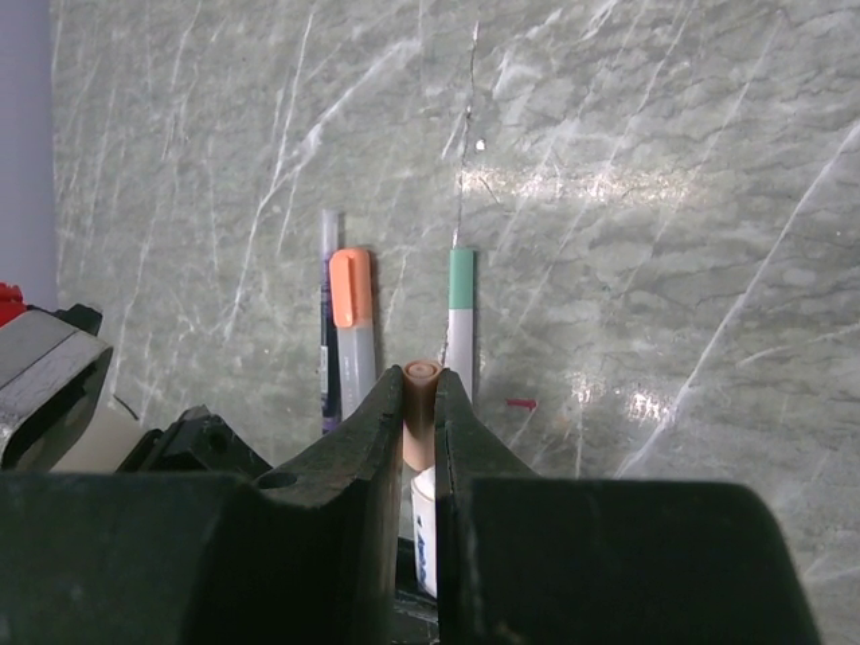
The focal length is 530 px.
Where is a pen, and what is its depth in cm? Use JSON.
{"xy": [351, 262], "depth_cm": 30.0}
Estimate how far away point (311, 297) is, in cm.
34.3
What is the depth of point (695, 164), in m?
0.212
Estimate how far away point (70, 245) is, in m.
0.537
